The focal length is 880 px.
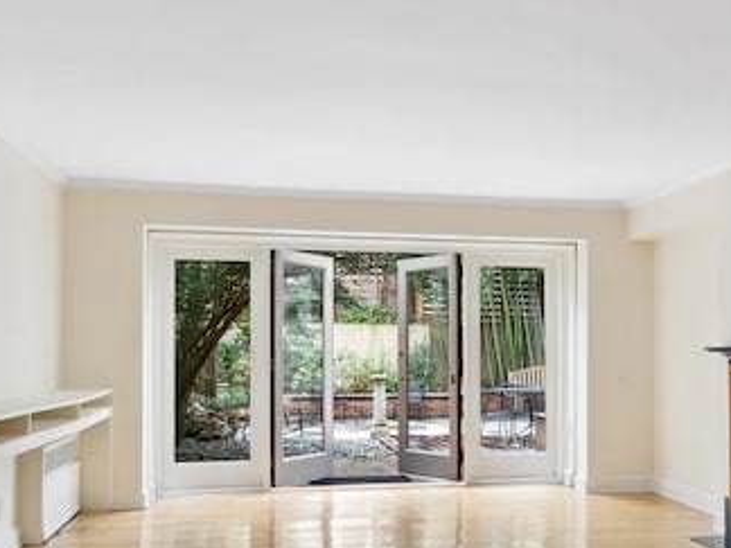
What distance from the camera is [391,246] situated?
7261mm

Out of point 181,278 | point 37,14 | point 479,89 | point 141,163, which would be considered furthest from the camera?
point 181,278

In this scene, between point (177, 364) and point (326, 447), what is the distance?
59.0 inches

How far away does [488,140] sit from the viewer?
5067 mm

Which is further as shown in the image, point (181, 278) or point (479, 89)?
point (181, 278)

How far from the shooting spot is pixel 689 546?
490 centimetres

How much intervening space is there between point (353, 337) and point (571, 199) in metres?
3.37

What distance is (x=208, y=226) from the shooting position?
6775 millimetres

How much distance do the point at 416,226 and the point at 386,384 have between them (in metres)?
2.84

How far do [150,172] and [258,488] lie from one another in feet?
8.73

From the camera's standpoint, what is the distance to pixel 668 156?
5.35 metres

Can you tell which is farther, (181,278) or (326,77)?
(181,278)

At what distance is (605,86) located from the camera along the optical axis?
13.1 ft

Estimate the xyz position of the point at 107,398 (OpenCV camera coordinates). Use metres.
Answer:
(-1.82, 0.90, 6.47)

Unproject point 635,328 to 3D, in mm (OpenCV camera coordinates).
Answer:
(2234, 443, 7056)

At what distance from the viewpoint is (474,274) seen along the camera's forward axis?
7.60 metres

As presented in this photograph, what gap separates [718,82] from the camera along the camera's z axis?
3891 mm

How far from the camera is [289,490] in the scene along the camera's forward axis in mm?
7184

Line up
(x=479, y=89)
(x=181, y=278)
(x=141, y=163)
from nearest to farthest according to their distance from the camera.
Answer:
(x=479, y=89) < (x=141, y=163) < (x=181, y=278)

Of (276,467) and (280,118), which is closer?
(280,118)

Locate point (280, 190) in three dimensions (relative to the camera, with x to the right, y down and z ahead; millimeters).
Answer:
(-608, -607, 6725)

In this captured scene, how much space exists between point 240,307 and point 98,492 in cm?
180

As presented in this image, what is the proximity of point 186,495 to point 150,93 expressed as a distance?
3747 mm
